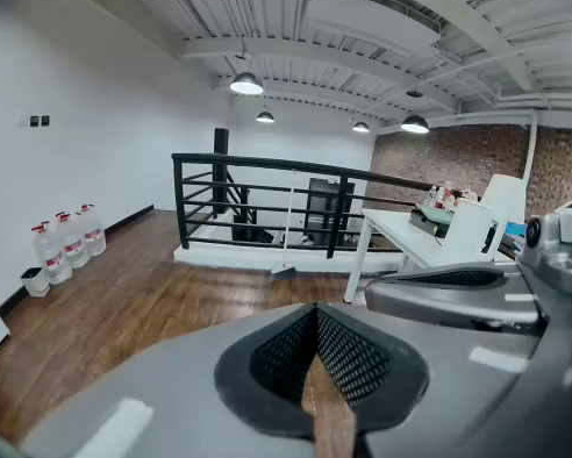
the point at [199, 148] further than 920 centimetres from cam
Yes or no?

no

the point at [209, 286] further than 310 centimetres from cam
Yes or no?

no

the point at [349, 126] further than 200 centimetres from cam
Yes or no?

yes

